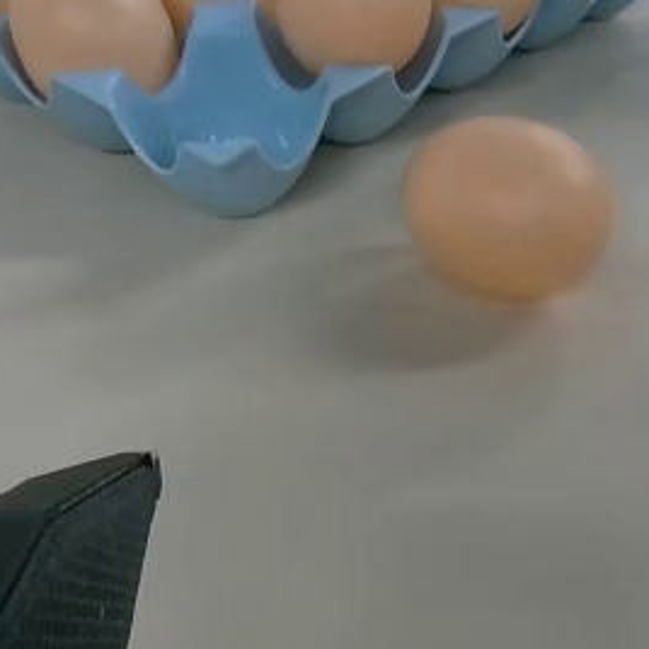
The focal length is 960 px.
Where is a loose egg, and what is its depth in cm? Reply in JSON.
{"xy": [509, 204], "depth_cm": 19.7}
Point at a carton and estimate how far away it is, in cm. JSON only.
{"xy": [219, 112], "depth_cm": 24.3}
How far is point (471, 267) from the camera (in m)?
0.214
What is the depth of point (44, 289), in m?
0.223
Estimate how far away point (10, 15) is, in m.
0.241
